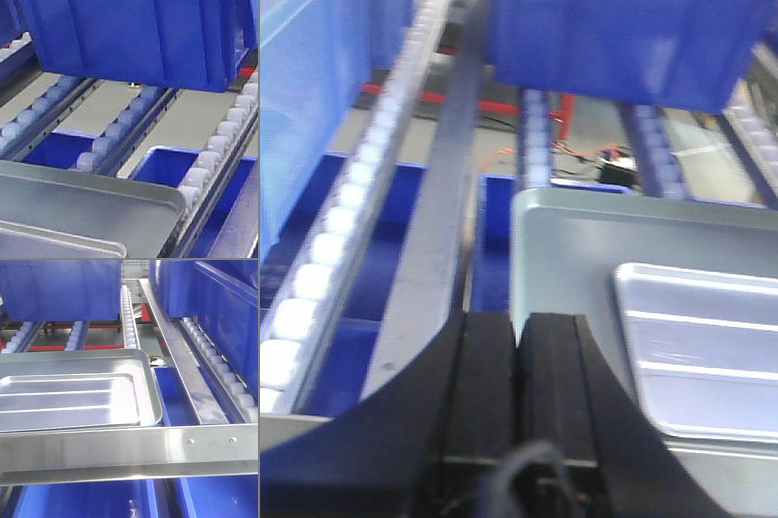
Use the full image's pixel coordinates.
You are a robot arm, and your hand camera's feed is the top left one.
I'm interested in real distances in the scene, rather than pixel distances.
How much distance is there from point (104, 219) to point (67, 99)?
33.9 cm

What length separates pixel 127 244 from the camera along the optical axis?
22.38 inches

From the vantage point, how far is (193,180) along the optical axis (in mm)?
652

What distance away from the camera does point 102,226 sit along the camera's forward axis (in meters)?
0.60

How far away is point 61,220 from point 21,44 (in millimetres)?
433

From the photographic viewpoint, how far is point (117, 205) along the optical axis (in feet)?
2.06

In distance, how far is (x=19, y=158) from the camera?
0.81 m

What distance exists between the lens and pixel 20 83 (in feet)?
3.10

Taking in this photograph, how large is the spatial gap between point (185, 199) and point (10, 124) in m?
0.32

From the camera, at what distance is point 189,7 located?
2.542 feet

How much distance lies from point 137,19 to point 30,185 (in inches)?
11.33

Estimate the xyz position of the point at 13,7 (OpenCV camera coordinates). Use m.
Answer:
(-0.182, -0.193, 0.978)

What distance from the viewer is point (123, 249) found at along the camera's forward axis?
0.56m

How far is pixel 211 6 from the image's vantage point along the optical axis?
0.76 m

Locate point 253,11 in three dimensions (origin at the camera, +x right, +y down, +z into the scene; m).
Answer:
(0.058, -0.055, 0.273)

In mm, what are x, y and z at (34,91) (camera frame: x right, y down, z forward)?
(-151, -60, 980)
